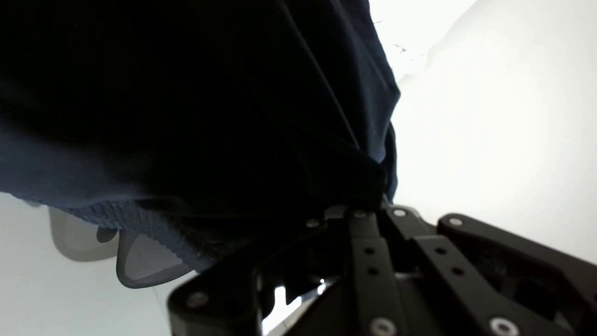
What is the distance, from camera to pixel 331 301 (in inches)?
3.42

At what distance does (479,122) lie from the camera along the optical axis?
2.029 metres

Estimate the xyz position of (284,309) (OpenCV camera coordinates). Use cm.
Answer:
(-0.5, 4.6, 11.1)

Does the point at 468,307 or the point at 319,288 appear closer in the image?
the point at 468,307

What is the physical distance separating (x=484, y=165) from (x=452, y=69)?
0.617 meters

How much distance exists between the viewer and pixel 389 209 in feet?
0.448

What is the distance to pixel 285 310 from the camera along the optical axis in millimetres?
112

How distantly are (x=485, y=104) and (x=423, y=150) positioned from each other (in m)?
0.438

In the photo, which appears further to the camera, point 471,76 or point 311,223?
point 471,76

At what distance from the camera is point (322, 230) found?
0.395ft

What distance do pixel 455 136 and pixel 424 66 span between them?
19.35 inches

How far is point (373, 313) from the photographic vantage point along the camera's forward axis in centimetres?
7.1

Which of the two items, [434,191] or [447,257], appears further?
[434,191]

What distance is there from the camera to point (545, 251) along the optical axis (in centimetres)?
10.5

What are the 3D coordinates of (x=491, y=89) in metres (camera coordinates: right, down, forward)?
(1.105, -0.460, 1.983)

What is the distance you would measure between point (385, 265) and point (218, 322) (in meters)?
0.045

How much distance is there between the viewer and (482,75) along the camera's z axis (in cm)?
200.8
